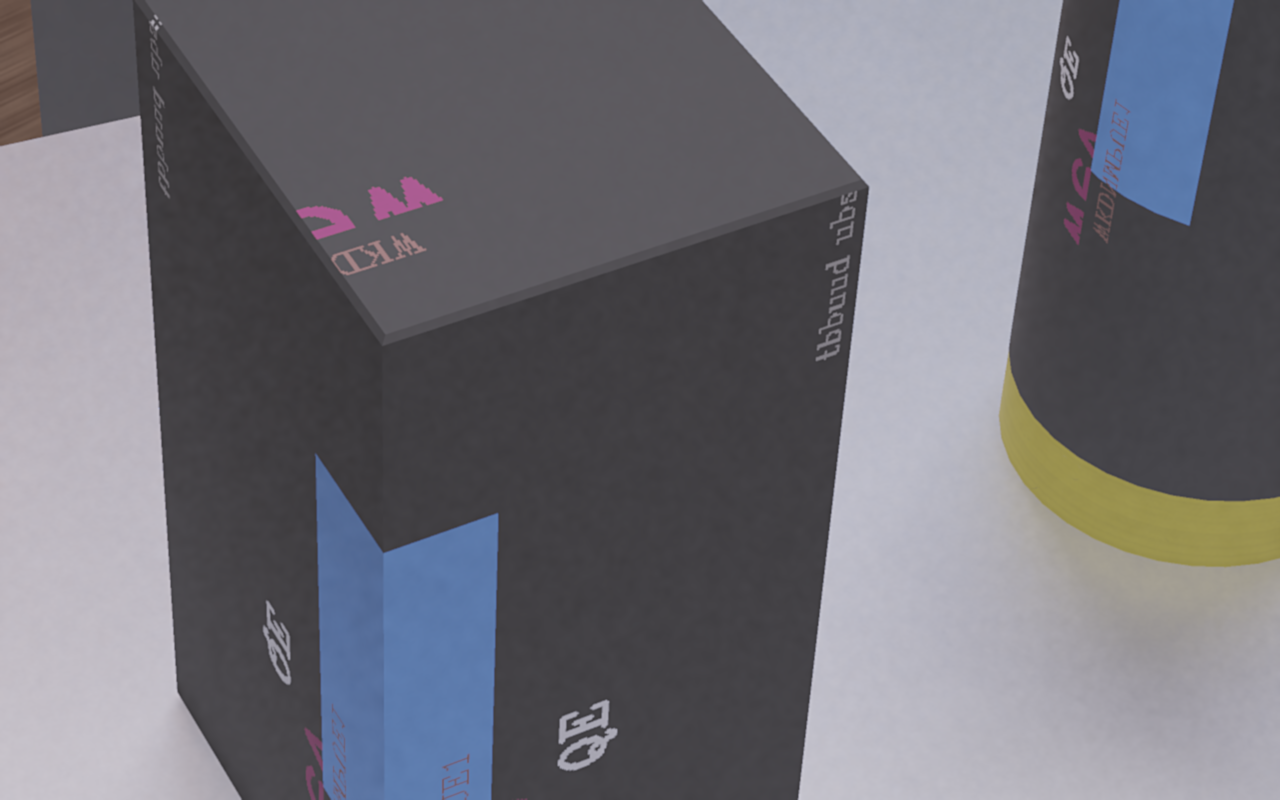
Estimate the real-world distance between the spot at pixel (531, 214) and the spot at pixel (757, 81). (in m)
0.04m
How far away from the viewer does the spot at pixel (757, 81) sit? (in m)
0.45m
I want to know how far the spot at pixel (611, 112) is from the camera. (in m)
0.44m
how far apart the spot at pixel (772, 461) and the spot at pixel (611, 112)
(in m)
0.05m
